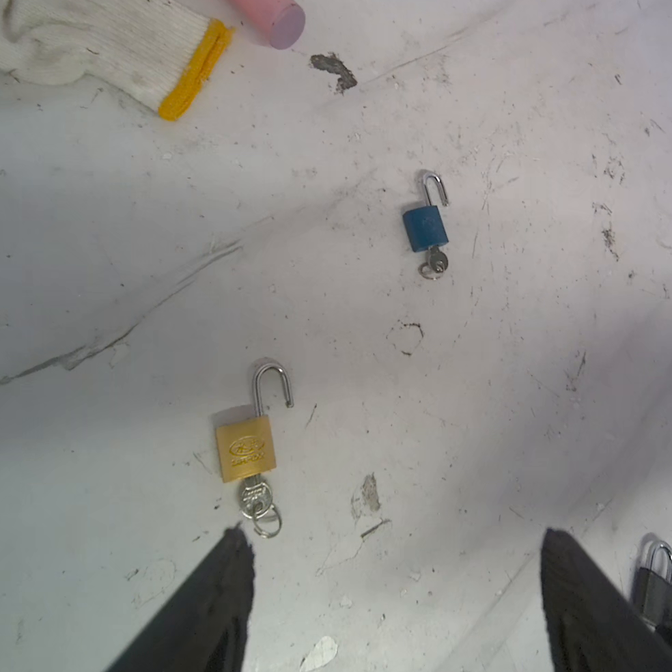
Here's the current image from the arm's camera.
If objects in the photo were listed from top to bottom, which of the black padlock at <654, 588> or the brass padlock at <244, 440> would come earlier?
The brass padlock
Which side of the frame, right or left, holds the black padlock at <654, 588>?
Right
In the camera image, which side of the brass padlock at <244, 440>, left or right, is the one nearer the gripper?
Right
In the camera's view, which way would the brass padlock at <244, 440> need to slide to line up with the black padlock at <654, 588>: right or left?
Right
